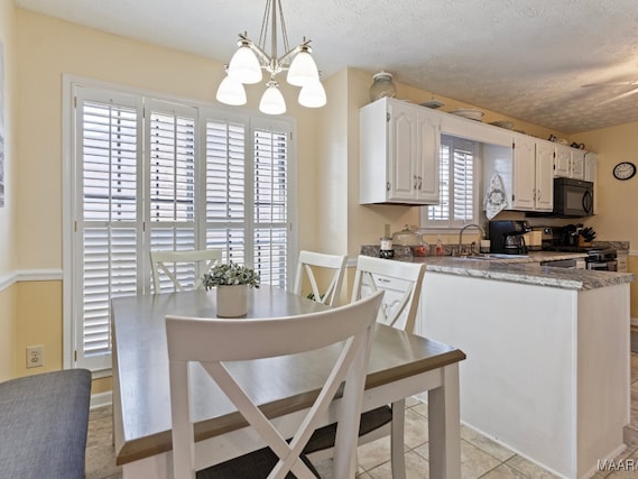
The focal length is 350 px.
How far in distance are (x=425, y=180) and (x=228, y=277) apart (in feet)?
6.90

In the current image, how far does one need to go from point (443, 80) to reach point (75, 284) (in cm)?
327

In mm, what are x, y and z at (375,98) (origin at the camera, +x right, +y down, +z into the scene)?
(456, -1155, 2907)

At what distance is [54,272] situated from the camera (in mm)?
2161

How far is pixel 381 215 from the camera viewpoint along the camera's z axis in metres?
3.15

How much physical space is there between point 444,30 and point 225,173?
1.83 meters

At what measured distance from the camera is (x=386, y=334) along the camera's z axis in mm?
1274

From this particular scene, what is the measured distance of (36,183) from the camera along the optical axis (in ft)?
6.97

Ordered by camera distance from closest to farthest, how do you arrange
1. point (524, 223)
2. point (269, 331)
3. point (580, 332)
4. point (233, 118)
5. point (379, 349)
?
point (269, 331) < point (379, 349) < point (580, 332) < point (233, 118) < point (524, 223)

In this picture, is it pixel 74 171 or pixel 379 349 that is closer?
pixel 379 349

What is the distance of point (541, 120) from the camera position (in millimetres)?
4273

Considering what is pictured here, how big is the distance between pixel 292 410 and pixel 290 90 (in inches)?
111

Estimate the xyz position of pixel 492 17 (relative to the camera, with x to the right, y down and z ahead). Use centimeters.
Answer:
(108, -138, 222)

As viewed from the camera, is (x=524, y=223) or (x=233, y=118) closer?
(x=233, y=118)

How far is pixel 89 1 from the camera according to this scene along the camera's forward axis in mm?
2040

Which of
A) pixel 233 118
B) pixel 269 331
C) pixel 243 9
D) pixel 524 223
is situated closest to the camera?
pixel 269 331

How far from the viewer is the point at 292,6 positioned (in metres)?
2.08

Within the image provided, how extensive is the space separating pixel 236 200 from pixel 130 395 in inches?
84.2

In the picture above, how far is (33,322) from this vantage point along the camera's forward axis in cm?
212

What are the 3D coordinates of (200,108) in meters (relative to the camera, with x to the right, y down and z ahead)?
(-0.90, -0.99, 2.65)

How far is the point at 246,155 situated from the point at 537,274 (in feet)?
7.09

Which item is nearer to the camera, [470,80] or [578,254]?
[470,80]

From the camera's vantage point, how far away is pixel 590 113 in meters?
4.02
